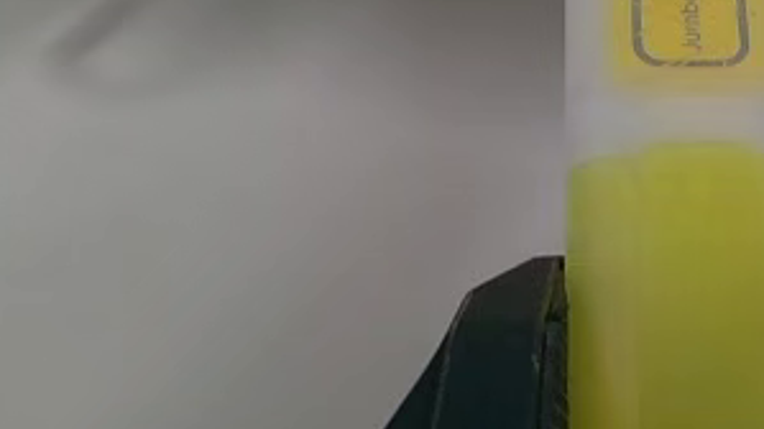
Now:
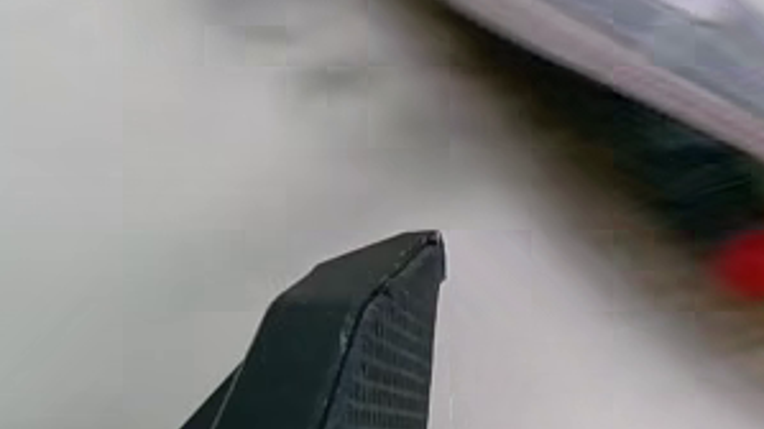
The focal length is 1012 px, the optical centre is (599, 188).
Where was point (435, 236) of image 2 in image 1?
on the gripper
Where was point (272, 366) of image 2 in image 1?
on the gripper
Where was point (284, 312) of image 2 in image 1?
on the gripper
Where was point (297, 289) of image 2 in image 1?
on the gripper
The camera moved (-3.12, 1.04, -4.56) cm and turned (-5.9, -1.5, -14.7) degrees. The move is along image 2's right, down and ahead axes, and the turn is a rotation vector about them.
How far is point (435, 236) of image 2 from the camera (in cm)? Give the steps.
Match in image 1: it moves with the camera, so can't triangulate
Estimated depth ≈ 10.4 cm
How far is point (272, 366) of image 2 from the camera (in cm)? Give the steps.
Match in image 1: it moves with the camera, so can't triangulate
Estimated depth ≈ 7.0 cm
